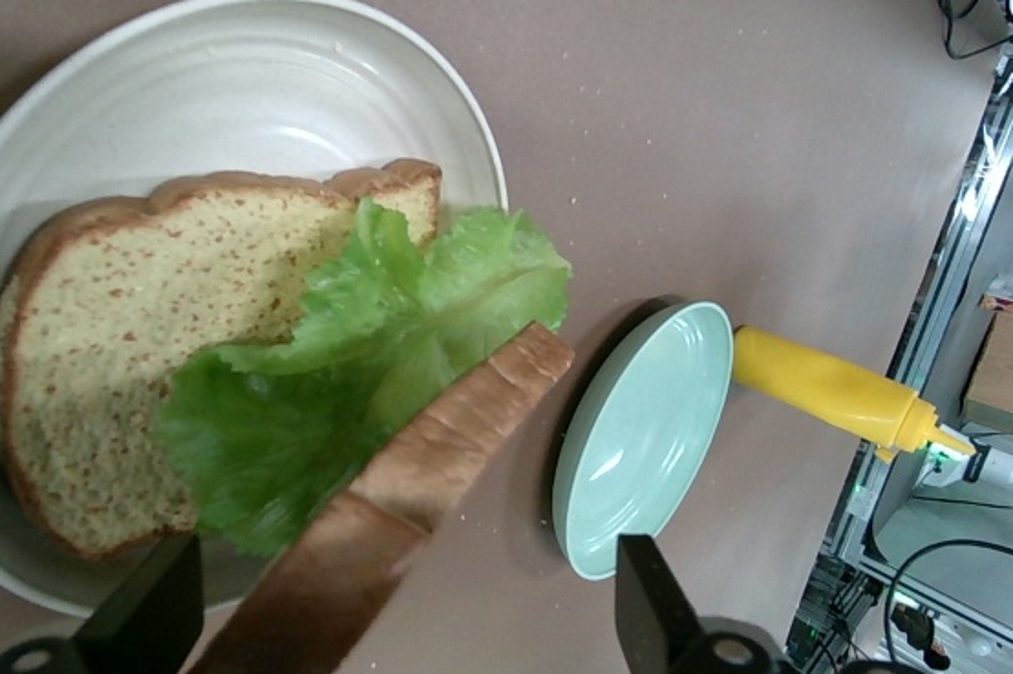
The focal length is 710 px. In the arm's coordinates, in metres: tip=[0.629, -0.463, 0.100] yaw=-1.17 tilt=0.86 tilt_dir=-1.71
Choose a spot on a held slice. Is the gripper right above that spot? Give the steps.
Held slice: pixel (379, 530)
Where the gripper would land: (246, 413)
Gap right in the image ≈ -0.011 m (as if seen from straight overhead; perspective puts the point's pixel right of the landing spot)
Gap up in the image ≈ 0.018 m (as if seen from straight overhead; perspective puts the point's pixel below the landing spot)
Image right, in the arm's axes = (cos(yaw), sin(yaw)) = (cos(-1.17), sin(-1.17)) = (0.390, -0.921)
Image up, in the arm's axes = (-sin(yaw), cos(yaw)) = (0.921, 0.390)
Move = gap right · image right + gap up · image up = -0.011 · (0.390, -0.921) + 0.018 · (0.921, 0.390) = (0.012, 0.017) m
Goal = tip + move = (0.629, -0.463) + (0.012, 0.017) = (0.641, -0.446) m
Distance to move = √(0.012² + 0.017²) = 0.021 m
Lined up (within 0.02 m)? 0.021 ≥ 0.02, so no
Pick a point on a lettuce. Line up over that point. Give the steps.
Lettuce: pixel (344, 377)
Where the gripper would land: (246, 413)
Gap right in the image ≈ 0.029 m
Gap up in the image ≈ 0.003 m
Image right, in the arm's axes = (cos(yaw), sin(yaw)) = (cos(-1.17), sin(-1.17)) = (0.390, -0.921)
Image up, in the arm's axes = (-sin(yaw), cos(yaw)) = (0.921, 0.390)
Move = gap right · image right + gap up · image up = 0.029 · (0.390, -0.921) + 0.003 · (0.921, 0.390) = (0.014, -0.026) m
Goal = tip + move = (0.629, -0.463) + (0.014, -0.026) = (0.643, -0.489) m
Distance to move = √(0.014² + (-0.026)²) = 0.030 m
Lined up to begin with (within 0.02 m)? 0.030 ≥ 0.02, so no
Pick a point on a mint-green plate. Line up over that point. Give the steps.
Mint-green plate: pixel (644, 441)
Where the gripper would land: (246, 413)
Gap right in the image ≈ 0.305 m
Gap up in the image ≈ -0.215 m
Image right, in the arm's axes = (cos(yaw), sin(yaw)) = (cos(-1.17), sin(-1.17)) = (0.390, -0.921)
Image up, in the arm's axes = (-sin(yaw), cos(yaw)) = (0.921, 0.390)
Move = gap right · image right + gap up · image up = 0.305 · (0.390, -0.921) + (-0.215) · (0.921, 0.390) = (-0.079, -0.365) m
Goal = tip + move = (0.629, -0.463) + (-0.079, -0.365) = (0.550, -0.828) m
Distance to move = √((-0.079)² + (-0.365)²) = 0.373 m
Lined up to begin with (within 0.02 m)? 0.373 ≥ 0.02, so no
